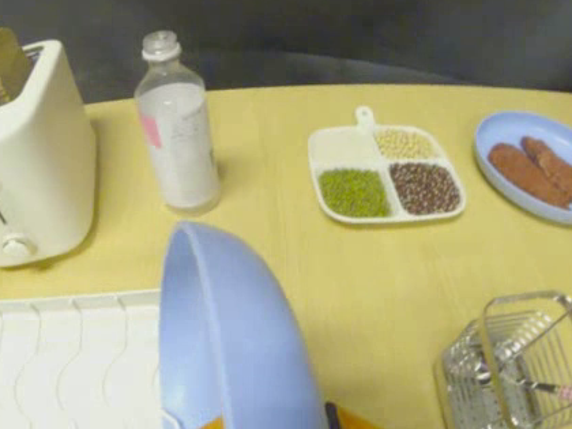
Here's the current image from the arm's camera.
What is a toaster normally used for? It is used for browning slices of bread with heat.
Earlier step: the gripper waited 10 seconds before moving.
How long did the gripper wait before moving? It waited 10 seconds.
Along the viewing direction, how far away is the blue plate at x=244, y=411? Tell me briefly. It's roughly 8.5 cm from the lens.
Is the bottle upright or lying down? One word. Upright
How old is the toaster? The photo can't show how old the toaster is.
